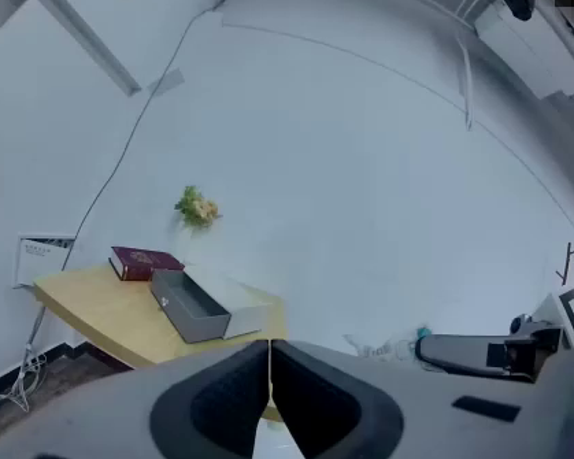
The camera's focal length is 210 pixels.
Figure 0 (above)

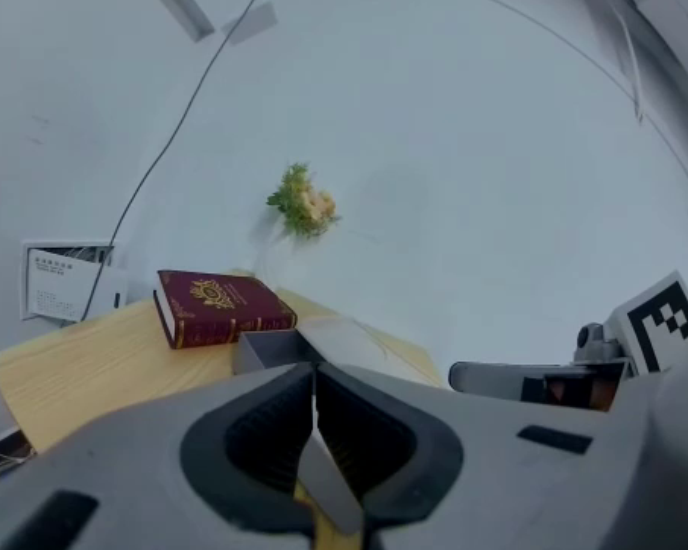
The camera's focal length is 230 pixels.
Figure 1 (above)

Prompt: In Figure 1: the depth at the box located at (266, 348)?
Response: 29.4 cm.

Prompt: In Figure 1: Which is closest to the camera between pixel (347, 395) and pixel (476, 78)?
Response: Pixel (347, 395).

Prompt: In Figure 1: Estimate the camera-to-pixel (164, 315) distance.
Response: 27.1 cm.

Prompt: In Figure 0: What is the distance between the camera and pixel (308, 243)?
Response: 86.8 cm.

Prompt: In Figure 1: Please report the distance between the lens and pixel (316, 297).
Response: 63.1 cm.

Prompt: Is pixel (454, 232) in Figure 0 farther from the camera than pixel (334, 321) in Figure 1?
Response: Yes.

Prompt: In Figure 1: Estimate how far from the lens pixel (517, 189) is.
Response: 57.5 cm.

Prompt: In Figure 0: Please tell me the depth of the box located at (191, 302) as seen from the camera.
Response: 49.6 cm.

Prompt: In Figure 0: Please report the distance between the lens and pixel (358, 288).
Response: 87.1 cm.

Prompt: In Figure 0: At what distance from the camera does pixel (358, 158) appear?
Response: 91.3 cm.

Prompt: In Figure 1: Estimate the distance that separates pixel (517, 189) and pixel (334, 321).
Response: 64.5 cm.

